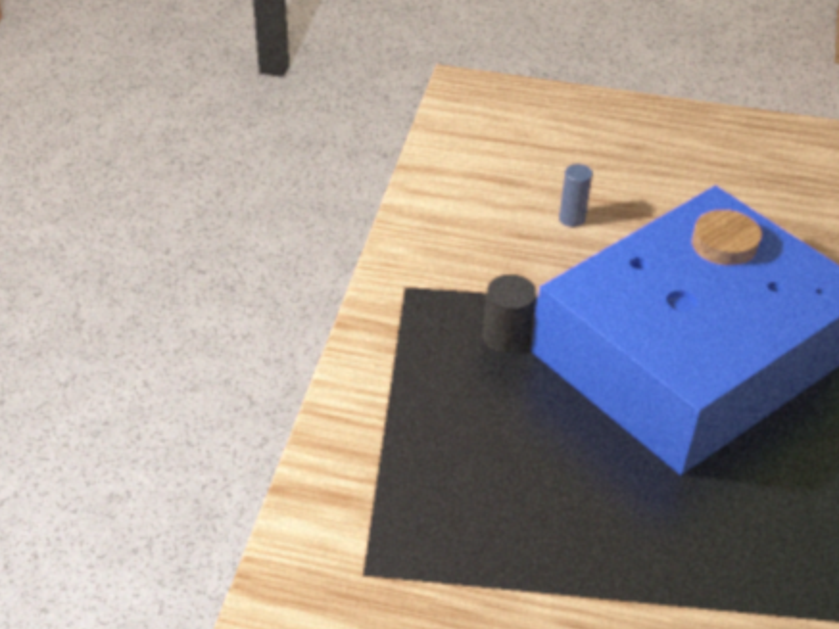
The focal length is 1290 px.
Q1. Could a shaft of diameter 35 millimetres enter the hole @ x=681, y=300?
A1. No

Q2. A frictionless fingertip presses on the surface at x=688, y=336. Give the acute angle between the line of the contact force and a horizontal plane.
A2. 90°

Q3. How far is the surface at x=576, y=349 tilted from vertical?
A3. 0°

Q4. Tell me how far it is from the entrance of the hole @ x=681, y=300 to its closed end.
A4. 5 millimetres

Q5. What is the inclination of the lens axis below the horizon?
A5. 44°

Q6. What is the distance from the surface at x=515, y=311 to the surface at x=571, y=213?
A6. 133 millimetres

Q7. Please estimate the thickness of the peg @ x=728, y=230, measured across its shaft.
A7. 40 millimetres

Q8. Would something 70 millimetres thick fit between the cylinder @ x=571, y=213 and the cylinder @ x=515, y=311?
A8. Yes

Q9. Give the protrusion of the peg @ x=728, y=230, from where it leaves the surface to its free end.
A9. 11 millimetres

